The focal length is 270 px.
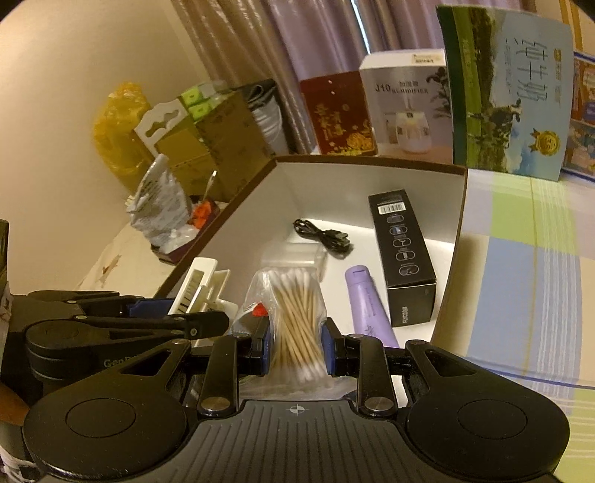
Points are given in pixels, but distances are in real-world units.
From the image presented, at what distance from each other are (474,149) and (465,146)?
16mm

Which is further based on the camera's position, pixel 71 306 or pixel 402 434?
pixel 71 306

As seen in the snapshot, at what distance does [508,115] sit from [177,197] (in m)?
1.058

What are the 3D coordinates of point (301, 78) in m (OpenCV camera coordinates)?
(0.021, -0.959, 1.269)

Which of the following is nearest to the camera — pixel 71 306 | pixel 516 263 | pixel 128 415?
pixel 128 415

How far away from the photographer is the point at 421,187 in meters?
0.276

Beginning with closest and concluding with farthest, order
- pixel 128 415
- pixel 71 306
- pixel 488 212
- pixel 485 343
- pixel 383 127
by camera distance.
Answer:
pixel 128 415
pixel 71 306
pixel 485 343
pixel 488 212
pixel 383 127

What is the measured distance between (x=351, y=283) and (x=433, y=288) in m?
0.105

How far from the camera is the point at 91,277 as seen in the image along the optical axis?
3.882ft

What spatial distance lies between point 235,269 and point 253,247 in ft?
0.126

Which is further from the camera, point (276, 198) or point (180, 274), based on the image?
point (276, 198)

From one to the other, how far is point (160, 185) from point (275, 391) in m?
1.025

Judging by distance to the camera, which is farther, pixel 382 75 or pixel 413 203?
pixel 382 75

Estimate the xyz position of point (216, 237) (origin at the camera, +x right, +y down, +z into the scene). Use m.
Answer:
(-0.092, -0.022, 0.308)

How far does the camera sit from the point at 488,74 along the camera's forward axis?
0.246 m

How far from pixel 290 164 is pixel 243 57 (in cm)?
147.1

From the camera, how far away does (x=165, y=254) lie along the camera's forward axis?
3.070 ft

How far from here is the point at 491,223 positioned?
1.023 ft

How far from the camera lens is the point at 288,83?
4.184ft

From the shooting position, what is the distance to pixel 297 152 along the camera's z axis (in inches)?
64.74

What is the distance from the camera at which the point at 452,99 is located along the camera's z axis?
0.310m

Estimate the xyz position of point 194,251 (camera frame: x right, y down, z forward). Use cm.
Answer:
(-11.0, -0.6, 28.7)

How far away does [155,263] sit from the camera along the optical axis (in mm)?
1029
